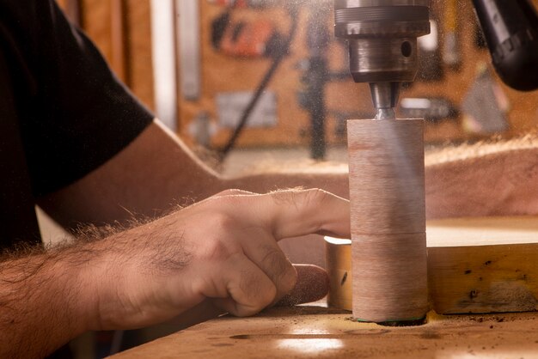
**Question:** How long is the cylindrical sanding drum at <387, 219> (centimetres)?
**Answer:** roughly 13 cm

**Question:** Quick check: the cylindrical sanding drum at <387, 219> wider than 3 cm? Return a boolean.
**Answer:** true

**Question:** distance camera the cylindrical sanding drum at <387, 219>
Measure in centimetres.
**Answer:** roughly 76 cm

